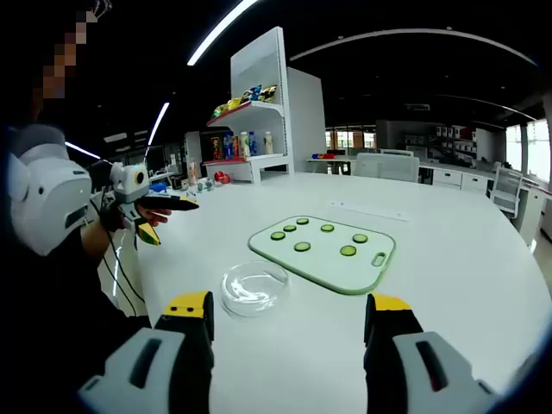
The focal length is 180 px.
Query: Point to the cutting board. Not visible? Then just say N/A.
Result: (379, 263)
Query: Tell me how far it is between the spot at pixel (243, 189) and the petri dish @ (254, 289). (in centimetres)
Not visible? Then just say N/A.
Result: 80.2 cm
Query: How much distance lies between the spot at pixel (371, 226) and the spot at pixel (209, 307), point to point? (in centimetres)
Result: 42.8 cm
